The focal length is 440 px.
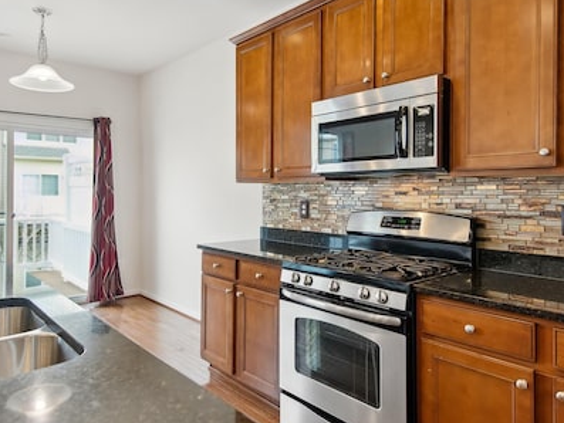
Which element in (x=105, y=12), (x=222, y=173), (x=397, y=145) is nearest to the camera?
(x=397, y=145)

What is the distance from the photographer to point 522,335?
1.52 metres

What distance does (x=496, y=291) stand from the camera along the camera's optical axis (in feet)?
5.57

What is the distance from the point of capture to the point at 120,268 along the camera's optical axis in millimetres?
5060

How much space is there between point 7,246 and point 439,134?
421 centimetres

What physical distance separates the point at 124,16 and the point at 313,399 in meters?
3.08

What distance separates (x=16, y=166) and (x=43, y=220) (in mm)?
669

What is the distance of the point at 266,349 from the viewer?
251 cm

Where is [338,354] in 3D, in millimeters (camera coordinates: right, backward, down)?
(258, -2058, 652)

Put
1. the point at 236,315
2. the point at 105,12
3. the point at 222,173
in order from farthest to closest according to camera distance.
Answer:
the point at 222,173
the point at 105,12
the point at 236,315

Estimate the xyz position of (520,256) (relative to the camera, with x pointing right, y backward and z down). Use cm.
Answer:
(109, -206, 20)

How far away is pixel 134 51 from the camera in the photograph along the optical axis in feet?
14.0

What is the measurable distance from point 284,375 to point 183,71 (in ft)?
10.7

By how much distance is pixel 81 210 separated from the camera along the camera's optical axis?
16.7 ft

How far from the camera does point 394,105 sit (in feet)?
7.04

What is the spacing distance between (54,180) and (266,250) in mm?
3246

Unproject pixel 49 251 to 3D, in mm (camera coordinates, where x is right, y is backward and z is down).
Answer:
(-2603, -4845, 445)

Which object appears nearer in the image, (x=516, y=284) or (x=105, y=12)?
(x=516, y=284)

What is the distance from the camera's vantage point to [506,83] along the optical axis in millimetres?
1830

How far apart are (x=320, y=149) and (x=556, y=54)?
1197mm

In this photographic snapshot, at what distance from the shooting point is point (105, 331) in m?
1.16

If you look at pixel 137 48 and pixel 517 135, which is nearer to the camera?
pixel 517 135

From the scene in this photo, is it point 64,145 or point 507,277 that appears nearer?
point 507,277
